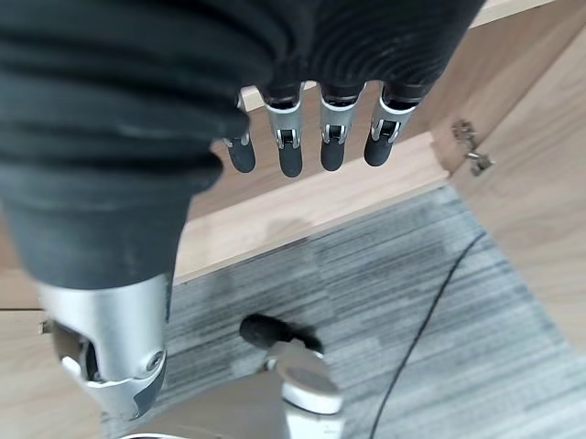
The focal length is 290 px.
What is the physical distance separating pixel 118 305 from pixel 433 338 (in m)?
0.685

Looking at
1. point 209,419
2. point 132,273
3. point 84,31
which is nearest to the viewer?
point 84,31

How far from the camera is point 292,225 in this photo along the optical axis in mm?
631

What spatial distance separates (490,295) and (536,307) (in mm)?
94

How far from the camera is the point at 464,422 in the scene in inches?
22.77

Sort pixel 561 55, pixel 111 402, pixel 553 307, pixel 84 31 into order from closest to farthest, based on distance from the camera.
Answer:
pixel 84 31, pixel 111 402, pixel 561 55, pixel 553 307

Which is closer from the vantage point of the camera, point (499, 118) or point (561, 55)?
point (561, 55)

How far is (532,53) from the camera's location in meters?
0.368

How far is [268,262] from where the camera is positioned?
683mm

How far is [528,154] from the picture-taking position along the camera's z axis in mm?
446

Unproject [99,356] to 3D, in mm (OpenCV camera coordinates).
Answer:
(-54, 37, 87)

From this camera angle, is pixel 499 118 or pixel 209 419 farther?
pixel 499 118

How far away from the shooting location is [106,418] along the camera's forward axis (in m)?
0.612

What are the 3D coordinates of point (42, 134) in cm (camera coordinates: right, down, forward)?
(-3.7, -1.6, 4.5)

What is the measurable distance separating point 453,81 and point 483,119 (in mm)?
84

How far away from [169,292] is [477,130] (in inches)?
23.66

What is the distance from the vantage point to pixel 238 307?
667 millimetres

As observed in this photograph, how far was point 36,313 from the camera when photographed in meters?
0.479

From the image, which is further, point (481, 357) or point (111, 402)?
point (481, 357)

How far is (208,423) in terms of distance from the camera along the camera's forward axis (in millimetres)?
171

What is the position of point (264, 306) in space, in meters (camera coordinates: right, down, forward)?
(-0.032, 0.170, 0.662)

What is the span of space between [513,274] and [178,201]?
77.6 centimetres

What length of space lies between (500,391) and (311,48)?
0.773 meters
